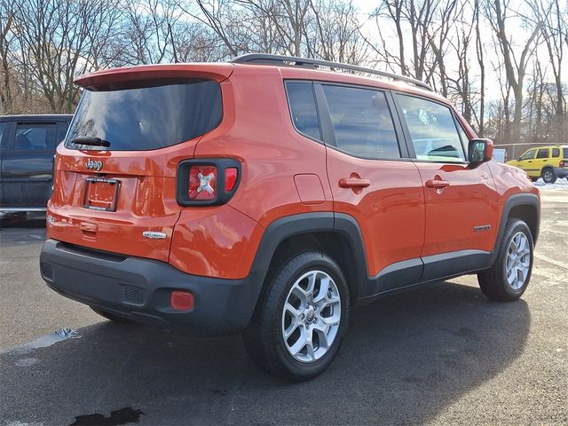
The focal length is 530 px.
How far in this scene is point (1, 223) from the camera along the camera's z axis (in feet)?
33.0

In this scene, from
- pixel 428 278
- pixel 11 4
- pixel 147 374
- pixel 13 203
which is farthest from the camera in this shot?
pixel 11 4

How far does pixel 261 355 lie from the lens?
309 cm

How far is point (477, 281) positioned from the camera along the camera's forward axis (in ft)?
19.5

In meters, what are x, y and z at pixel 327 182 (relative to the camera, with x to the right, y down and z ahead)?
(0.27, -0.19, 3.28)

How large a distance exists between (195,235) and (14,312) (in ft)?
9.07

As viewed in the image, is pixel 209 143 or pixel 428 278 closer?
pixel 209 143

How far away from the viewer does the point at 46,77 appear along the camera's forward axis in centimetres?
2920

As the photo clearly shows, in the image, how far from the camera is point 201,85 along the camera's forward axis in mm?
3000

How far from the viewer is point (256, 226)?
113 inches

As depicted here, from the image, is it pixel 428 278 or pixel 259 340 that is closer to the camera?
pixel 259 340

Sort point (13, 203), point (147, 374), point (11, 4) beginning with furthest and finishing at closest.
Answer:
point (11, 4), point (13, 203), point (147, 374)

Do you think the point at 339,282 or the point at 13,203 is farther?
the point at 13,203

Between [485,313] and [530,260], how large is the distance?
36.5 inches

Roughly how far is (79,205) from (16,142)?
21.5 feet

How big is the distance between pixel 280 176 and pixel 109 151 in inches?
40.8

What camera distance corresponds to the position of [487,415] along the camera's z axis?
289 cm

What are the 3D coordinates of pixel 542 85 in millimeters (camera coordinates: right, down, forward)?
(22364, -11009, 45562)

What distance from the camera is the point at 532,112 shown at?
151 feet

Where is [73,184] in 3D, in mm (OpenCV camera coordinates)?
(-1345, -184, 3363)

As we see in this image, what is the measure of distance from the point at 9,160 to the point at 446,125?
24.0ft

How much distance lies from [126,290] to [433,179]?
243 cm

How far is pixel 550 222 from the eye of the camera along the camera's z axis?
34.7ft
